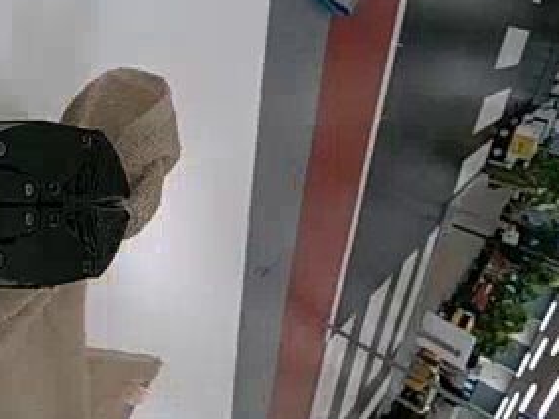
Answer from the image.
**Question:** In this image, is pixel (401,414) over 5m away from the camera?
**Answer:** Yes

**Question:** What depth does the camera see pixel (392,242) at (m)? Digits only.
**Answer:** 4.63

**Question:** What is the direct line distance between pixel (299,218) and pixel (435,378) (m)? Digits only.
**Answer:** 6.98

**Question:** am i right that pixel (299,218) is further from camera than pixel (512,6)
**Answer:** No

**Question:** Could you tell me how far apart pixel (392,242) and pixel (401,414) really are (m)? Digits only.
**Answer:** 5.44

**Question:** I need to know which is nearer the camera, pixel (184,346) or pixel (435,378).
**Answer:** pixel (184,346)

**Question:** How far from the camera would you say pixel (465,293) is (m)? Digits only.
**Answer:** 9.97

